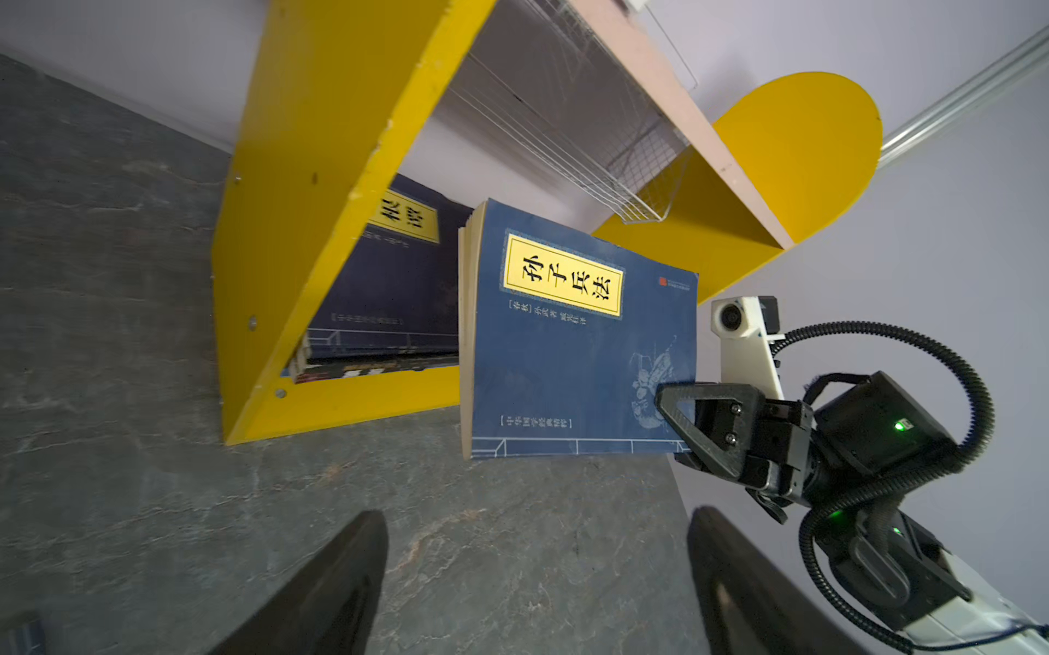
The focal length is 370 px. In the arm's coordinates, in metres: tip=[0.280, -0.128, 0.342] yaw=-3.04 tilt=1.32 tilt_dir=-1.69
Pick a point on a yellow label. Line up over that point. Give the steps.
Yellow label: at (564, 275)
Going straight down, the gripper lands at: (235, 649)
Gap right in the image: about 0.047 m
Gap up in the image: about 0.151 m
Image right, in the arm's axes = (cos(yaw), sin(yaw)) = (cos(-3.04), sin(-3.04)) = (-0.995, -0.101)
Image up, in the arm's axes = (-sin(yaw), cos(yaw)) = (0.101, -0.995)
Move = gap right * image right + gap up * image up = 0.047 * (-0.995, -0.101) + 0.151 * (0.101, -0.995) = (-0.032, -0.155) m
Target = tip + move = (0.280, -0.128) + (-0.032, -0.155) = (0.248, -0.283) m
Length of the move = sqrt((-0.032)^2 + (-0.155)^2) = 0.158 m
Lined up before the move (within 0.02 m)? 0.158 >= 0.02, so no
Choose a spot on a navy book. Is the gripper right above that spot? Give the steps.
Navy book: at (574, 368)
Going straight down, the gripper lands at: (235, 649)
Gap right in the image: about 0.074 m
Gap up in the image: about 0.110 m
Image right, in the arm's axes = (cos(yaw), sin(yaw)) = (cos(-3.04), sin(-3.04)) = (-0.995, -0.101)
Image up, in the arm's axes = (-sin(yaw), cos(yaw)) = (0.101, -0.995)
Move = gap right * image right + gap up * image up = 0.074 * (-0.995, -0.101) + 0.110 * (0.101, -0.995) = (-0.063, -0.117) m
Target = tip + move = (0.280, -0.128) + (-0.063, -0.117) = (0.217, -0.245) m
Length of the move = sqrt((-0.063)^2 + (-0.117)^2) = 0.133 m
Lined up (within 0.02 m)? 0.133 >= 0.02, so no
